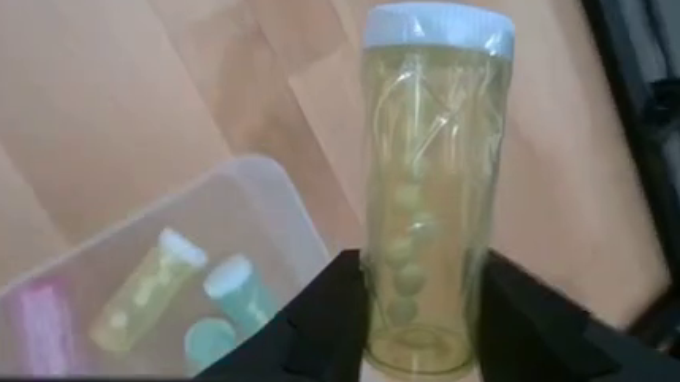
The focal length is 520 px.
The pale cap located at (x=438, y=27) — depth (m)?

Approx. 0.099 m

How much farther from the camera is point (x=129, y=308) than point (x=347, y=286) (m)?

Approx. 0.177 m

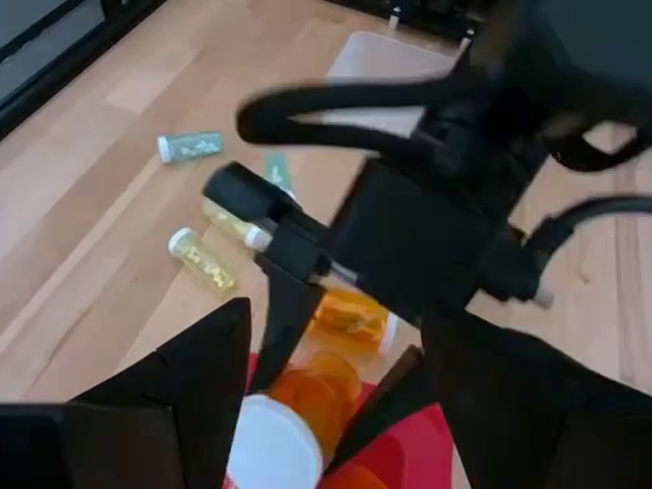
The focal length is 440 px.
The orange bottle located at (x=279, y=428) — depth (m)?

Approx. 0.171 m

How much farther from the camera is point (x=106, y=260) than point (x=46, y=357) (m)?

Approx. 0.053 m

